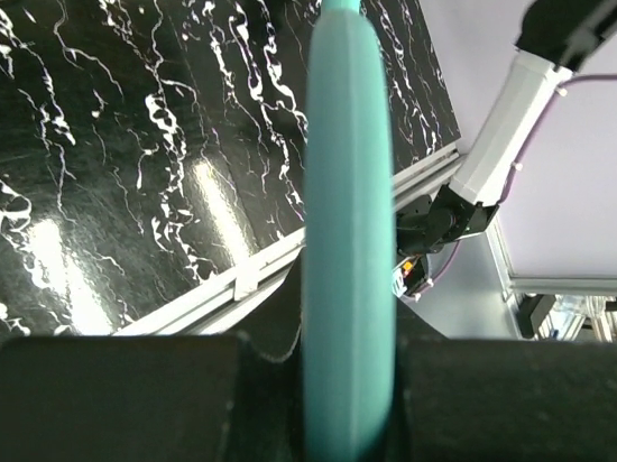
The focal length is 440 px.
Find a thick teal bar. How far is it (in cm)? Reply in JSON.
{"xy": [349, 310], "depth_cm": 5.8}
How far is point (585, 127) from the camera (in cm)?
75.1
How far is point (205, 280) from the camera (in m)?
0.466
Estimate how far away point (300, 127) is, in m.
0.583
